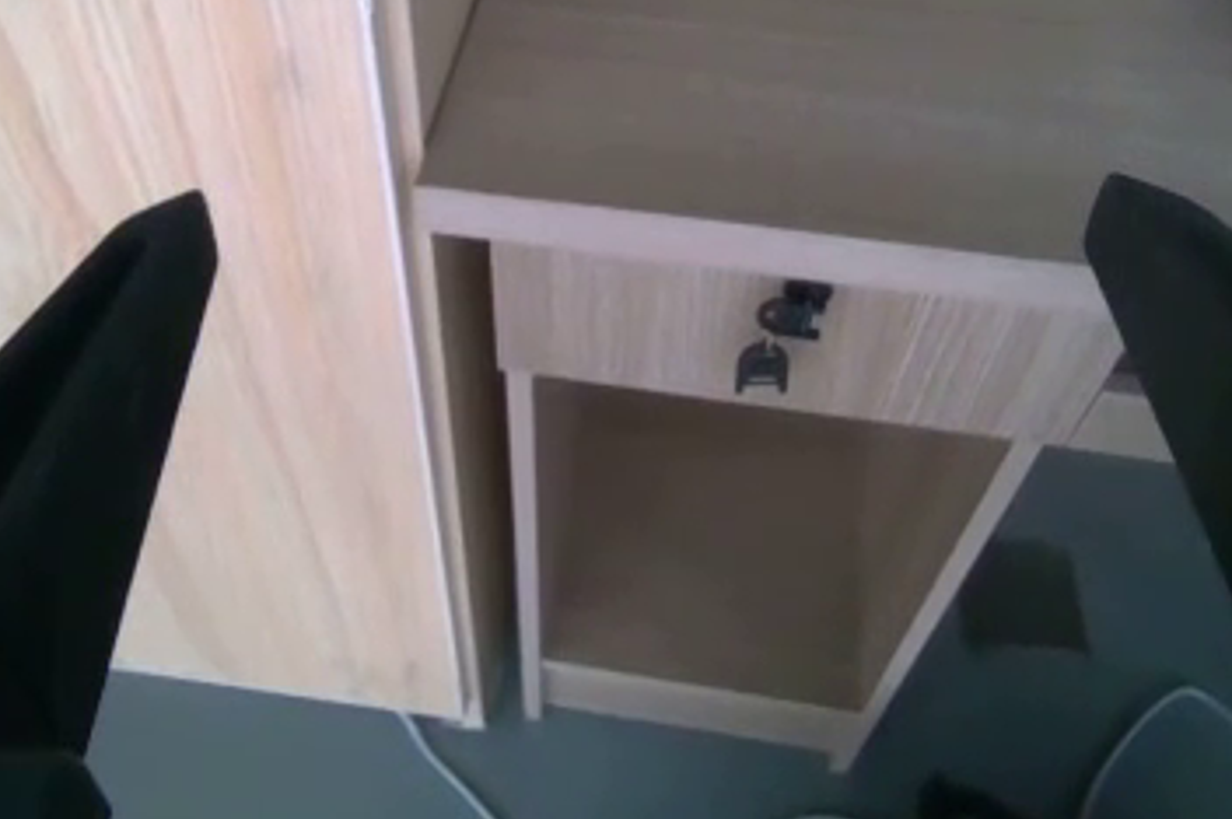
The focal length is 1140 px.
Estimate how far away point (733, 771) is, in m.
1.03
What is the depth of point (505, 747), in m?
1.04
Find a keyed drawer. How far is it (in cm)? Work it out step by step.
Position in the image: (978, 369)
Opposite edges: (498, 303), (1101, 383)
Apparent size = sqrt((1101 - 498)**2 + (383 - 303)**2) = 608 px
True size ~ 29.2 cm
Distance from the camera = focal length * true size / apparent size = 1140 * 29.2 / 608 = 54.8 cm
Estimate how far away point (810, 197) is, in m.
0.49
